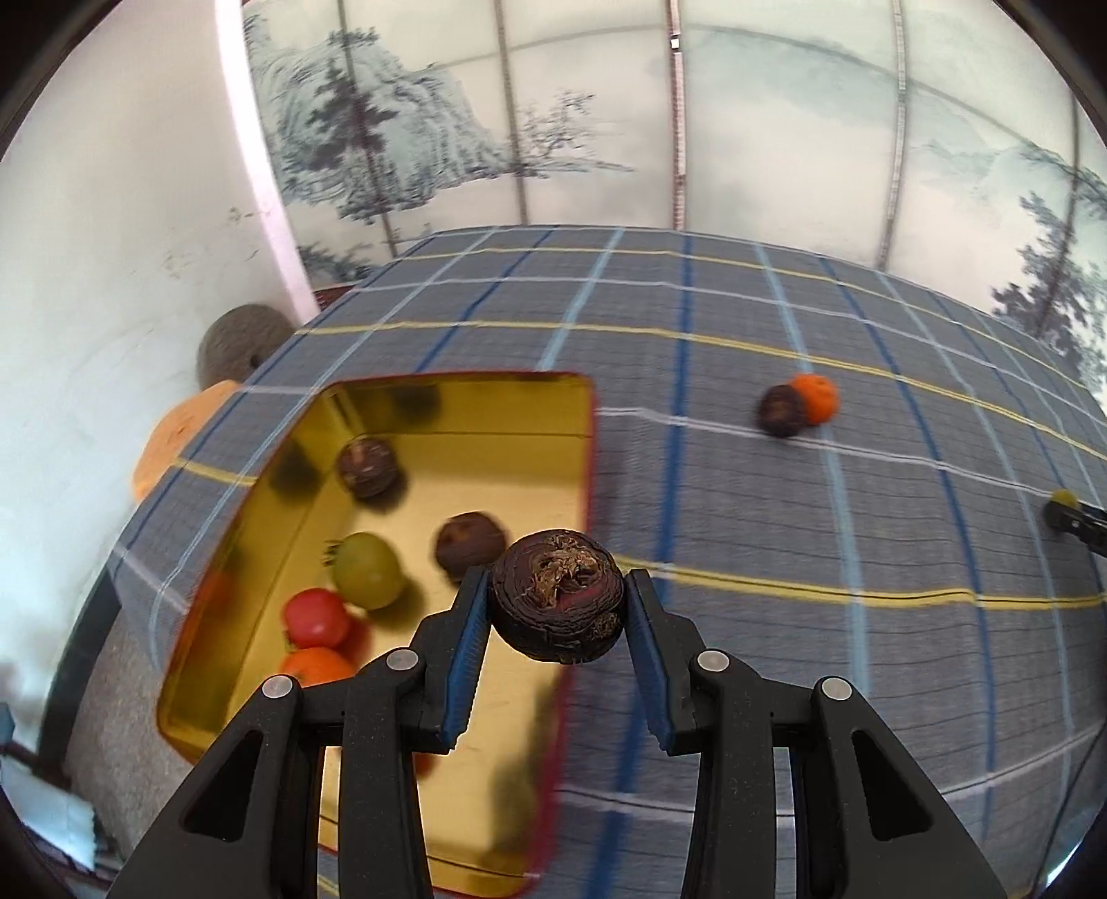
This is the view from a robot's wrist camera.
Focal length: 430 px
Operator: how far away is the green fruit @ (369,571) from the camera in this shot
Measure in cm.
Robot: Its depth is about 17.2 centimetres.
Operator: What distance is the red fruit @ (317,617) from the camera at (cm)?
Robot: 16.0 centimetres or so.
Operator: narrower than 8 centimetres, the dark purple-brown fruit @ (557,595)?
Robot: Yep
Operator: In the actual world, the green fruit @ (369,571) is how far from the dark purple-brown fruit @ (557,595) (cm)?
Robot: It's about 11.1 centimetres.
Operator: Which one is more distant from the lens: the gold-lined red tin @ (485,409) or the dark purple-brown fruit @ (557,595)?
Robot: It's the gold-lined red tin.
